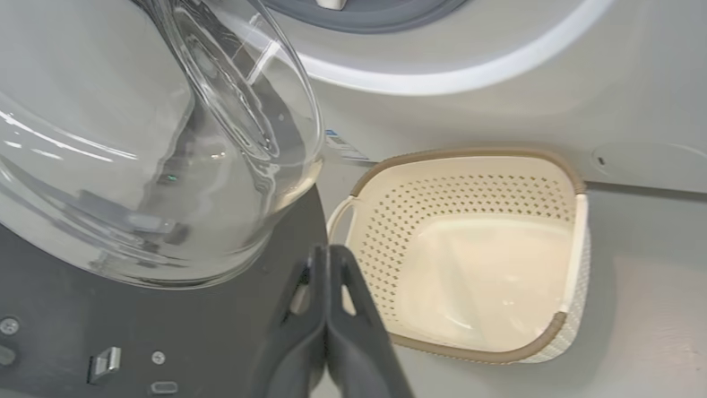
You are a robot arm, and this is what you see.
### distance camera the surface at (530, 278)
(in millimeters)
535 mm

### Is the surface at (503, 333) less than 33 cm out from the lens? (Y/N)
N

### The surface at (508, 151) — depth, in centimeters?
47.6 cm

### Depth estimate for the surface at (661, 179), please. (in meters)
0.456 m

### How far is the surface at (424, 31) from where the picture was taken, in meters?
0.398 m

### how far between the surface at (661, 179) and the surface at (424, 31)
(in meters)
0.274 m

